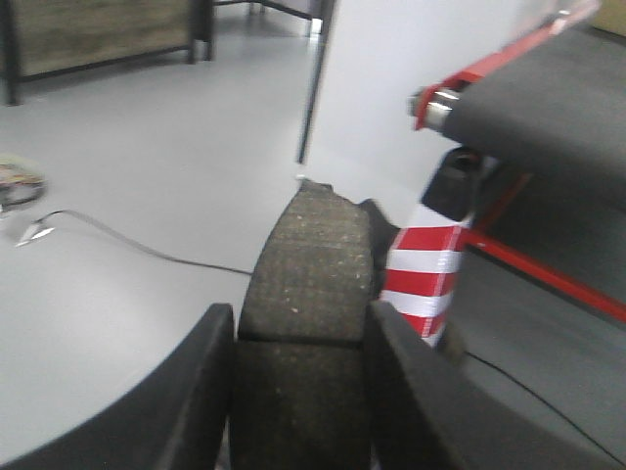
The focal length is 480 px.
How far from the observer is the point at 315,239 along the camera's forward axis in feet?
0.460

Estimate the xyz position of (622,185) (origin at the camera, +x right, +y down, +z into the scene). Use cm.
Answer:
(53.5, -4.7, 80.7)

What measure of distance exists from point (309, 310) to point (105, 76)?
2842 mm

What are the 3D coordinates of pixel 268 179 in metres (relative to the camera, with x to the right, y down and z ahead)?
(-0.138, -0.147, 2.064)

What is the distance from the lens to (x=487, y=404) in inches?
3.04

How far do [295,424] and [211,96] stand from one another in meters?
2.689

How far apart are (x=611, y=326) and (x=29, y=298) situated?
6.038 ft

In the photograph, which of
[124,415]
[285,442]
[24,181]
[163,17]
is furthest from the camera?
[163,17]

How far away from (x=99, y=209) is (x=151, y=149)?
470mm

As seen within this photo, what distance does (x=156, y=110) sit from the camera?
2430 mm

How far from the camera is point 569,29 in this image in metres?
1.492

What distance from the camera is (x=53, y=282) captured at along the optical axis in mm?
1437

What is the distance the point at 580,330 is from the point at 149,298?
1391mm

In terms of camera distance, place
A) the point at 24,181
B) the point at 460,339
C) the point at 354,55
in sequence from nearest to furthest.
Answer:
1. the point at 460,339
2. the point at 354,55
3. the point at 24,181

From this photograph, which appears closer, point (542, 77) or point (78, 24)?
point (542, 77)

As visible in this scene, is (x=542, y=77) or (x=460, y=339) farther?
(x=460, y=339)

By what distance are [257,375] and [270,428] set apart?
0.012 meters

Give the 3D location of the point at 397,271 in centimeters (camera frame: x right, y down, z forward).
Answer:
(24.2, 14.4, 120.6)

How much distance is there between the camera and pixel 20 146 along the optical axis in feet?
6.509

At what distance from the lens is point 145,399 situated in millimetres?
80

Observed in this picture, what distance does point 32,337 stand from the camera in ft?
4.191

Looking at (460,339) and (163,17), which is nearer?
(460,339)

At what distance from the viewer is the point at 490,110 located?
0.929 metres
